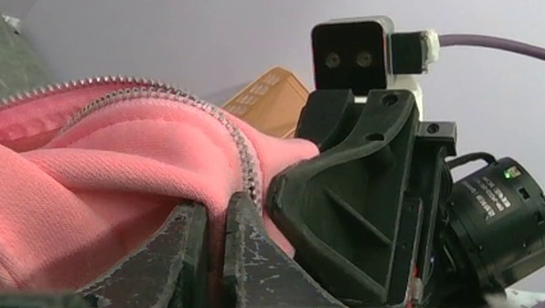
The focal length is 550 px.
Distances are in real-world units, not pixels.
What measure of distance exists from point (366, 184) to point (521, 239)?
11.8cm

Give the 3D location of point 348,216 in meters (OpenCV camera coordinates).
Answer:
(0.029, 0.024, 0.215)

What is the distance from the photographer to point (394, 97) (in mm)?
265

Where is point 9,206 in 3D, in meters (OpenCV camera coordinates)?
(-0.063, 0.013, 0.130)

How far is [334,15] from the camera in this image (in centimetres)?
77.0

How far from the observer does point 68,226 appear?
13.3cm

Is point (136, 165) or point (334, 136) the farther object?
point (334, 136)

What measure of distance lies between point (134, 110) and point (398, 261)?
0.13 meters

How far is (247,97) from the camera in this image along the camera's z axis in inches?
29.26

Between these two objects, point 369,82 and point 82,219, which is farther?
point 369,82

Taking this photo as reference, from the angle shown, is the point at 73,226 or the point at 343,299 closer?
the point at 73,226

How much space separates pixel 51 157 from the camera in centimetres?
13.7

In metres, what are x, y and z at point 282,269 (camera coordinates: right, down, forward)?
(0.001, 0.019, 0.092)

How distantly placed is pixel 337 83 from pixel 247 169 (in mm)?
156

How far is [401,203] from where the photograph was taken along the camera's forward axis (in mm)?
244

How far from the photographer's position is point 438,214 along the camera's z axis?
310mm

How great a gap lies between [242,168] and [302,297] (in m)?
0.09

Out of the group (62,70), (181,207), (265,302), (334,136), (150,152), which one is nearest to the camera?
(265,302)

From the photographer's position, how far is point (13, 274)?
0.416 feet

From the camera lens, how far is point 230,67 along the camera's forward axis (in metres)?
0.81

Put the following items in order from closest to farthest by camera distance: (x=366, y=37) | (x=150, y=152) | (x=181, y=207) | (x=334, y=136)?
(x=181, y=207), (x=150, y=152), (x=334, y=136), (x=366, y=37)

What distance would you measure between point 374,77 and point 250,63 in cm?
51.5

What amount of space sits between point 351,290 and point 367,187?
53 millimetres
